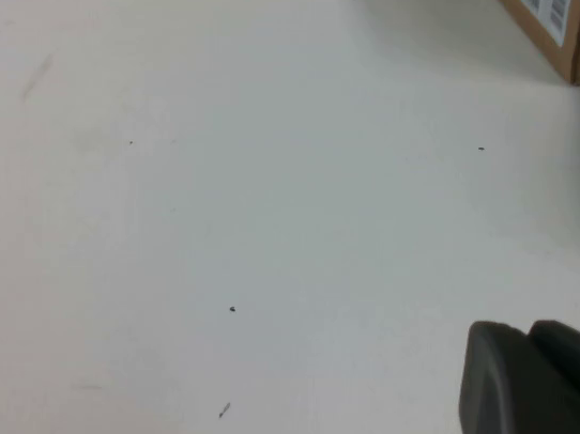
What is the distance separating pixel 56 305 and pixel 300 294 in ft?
0.385

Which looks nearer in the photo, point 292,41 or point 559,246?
point 559,246

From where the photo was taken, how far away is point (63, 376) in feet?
0.901

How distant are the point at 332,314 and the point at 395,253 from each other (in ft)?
0.154

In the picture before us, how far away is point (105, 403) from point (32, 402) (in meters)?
0.032

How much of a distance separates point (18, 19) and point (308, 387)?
464 millimetres

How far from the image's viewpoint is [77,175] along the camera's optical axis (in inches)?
15.11

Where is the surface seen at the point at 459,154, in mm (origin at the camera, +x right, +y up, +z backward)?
(93, 34, -361)

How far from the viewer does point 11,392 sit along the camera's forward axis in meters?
0.272

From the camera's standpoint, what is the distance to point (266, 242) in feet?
1.063

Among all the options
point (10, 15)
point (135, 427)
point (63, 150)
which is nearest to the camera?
point (135, 427)

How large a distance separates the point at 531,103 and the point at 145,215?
23.4 cm

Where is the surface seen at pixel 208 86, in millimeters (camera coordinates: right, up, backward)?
(-57, 91, -447)

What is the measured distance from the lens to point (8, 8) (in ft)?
1.937

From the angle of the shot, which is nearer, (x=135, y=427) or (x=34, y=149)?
(x=135, y=427)

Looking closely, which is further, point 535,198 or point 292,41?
point 292,41

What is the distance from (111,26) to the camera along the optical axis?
0.537 meters

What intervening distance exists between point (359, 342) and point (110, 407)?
106 mm

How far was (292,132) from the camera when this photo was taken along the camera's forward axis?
0.394 m

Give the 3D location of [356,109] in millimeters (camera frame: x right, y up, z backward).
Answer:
(41, 67, -406)

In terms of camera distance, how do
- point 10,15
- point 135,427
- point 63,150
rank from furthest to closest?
point 10,15
point 63,150
point 135,427

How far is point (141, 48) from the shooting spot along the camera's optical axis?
1.644ft

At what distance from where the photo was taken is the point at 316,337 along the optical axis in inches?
10.89
